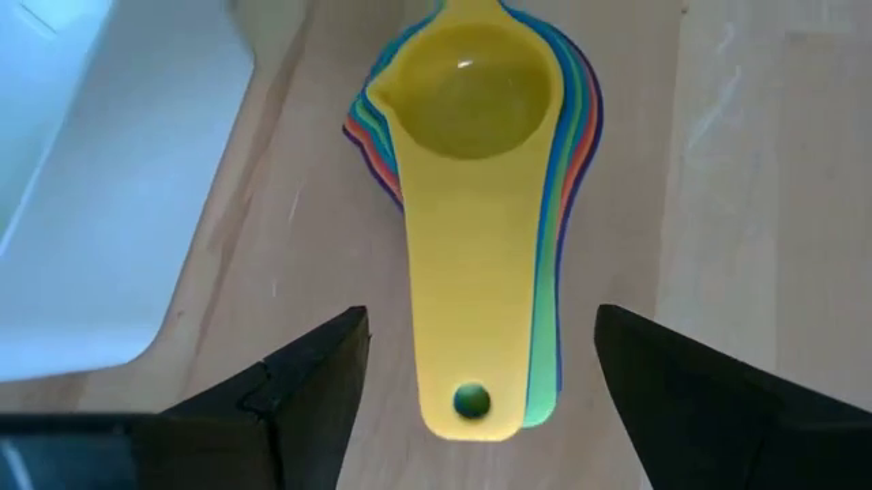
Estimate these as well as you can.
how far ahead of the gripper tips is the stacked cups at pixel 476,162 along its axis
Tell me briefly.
Roughly 3.1 centimetres.

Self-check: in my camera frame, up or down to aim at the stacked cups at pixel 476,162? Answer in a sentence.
Go up to aim at the stacked cups at pixel 476,162.

